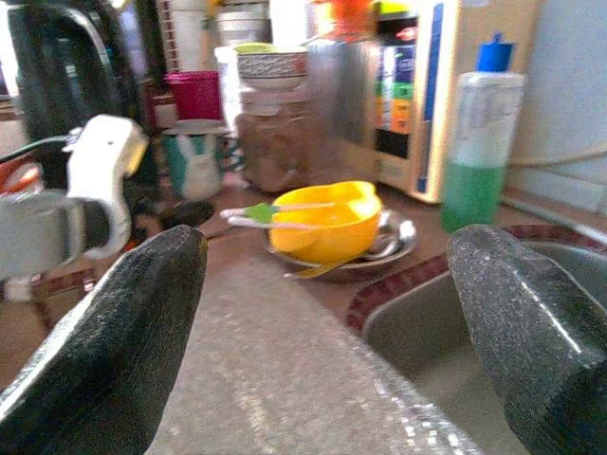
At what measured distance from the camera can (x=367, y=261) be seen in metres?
0.36

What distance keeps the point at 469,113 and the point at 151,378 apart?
39.3 centimetres

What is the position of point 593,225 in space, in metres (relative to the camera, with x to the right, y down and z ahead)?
(0.340, 0.003, 0.439)

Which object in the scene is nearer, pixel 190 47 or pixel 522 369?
pixel 522 369

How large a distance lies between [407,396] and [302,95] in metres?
0.40

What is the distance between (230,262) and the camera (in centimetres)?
38.8

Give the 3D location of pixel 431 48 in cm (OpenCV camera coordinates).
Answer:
(13.9, -18.7, 40.6)

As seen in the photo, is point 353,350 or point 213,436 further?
point 353,350

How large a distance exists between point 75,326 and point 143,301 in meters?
0.01

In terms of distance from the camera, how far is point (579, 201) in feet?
1.57

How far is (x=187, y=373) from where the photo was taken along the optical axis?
24.1cm

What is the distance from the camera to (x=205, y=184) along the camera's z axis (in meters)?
0.53

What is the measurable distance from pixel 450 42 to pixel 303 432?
0.38 m

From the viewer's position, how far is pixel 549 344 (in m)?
0.06

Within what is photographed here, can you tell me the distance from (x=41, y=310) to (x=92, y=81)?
25.5 cm

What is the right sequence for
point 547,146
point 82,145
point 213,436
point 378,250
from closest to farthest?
point 213,436, point 82,145, point 378,250, point 547,146

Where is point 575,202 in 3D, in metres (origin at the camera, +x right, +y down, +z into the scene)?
(0.351, -0.025, 0.484)

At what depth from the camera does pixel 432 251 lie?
40.3 centimetres

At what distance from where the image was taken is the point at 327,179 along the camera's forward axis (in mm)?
533

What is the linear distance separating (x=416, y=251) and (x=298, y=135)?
227 millimetres

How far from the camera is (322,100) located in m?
0.49

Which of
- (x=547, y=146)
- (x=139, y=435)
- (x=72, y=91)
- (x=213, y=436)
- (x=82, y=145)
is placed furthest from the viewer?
(x=547, y=146)

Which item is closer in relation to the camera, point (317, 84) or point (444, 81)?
point (444, 81)
